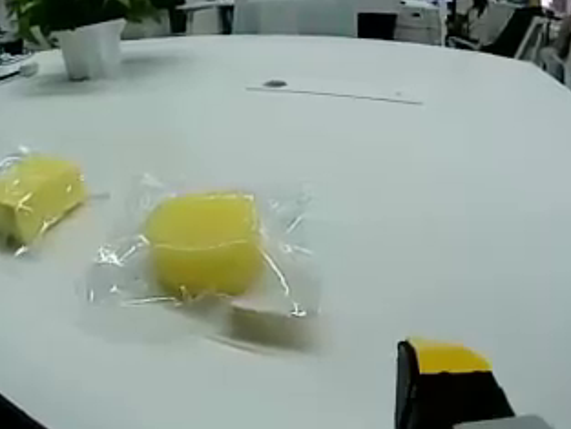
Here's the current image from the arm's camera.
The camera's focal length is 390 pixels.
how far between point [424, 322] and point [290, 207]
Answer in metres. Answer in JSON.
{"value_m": 0.151}
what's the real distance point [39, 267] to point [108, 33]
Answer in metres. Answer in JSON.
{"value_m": 0.649}
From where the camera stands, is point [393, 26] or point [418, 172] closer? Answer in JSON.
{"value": "point [418, 172]"}
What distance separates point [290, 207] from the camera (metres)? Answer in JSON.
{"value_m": 0.326}
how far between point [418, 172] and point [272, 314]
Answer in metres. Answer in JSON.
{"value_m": 0.234}
